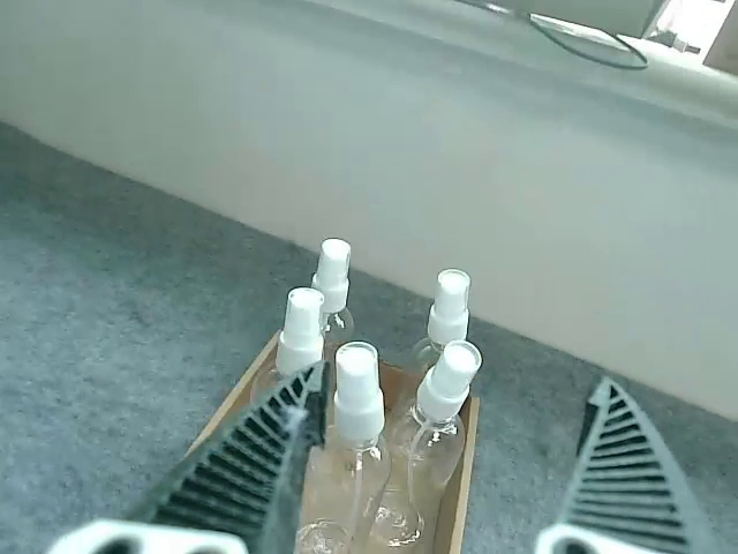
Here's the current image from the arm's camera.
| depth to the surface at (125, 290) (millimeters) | 444 |
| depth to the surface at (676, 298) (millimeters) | 454 |
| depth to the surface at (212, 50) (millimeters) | 507 |
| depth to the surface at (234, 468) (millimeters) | 90 |
